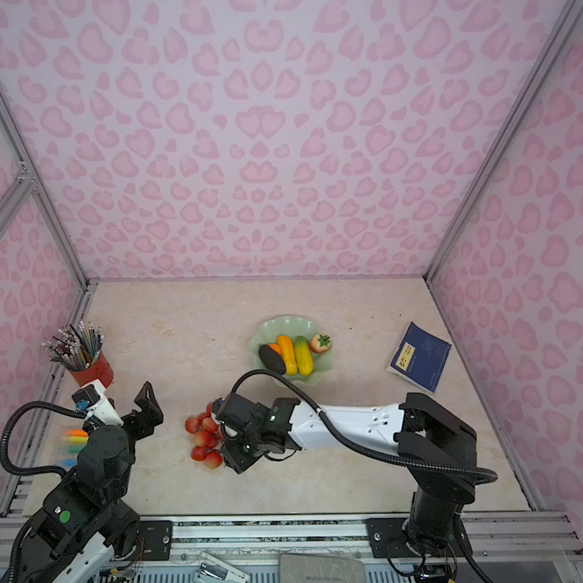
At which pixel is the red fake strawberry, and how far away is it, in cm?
(320, 343), 96.4 cm
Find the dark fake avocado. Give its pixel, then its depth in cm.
(267, 354), 99.0 cm
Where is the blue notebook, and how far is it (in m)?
(421, 356), 1.025 m
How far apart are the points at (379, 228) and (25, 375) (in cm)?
109.8
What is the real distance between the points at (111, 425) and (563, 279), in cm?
94.7
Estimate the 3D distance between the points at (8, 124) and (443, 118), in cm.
103.2
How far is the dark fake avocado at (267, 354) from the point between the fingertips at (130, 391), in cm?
39.5
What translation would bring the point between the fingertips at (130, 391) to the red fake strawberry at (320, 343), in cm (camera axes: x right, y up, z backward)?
43.8, 7.7, -22.8
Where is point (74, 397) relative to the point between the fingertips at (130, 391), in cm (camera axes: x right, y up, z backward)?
-5.1, 2.1, 13.6
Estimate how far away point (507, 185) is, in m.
0.921
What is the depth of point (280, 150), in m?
0.947
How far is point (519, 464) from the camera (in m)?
0.891
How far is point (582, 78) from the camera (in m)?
0.723
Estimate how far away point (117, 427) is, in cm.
55.5
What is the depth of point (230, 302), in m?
1.176
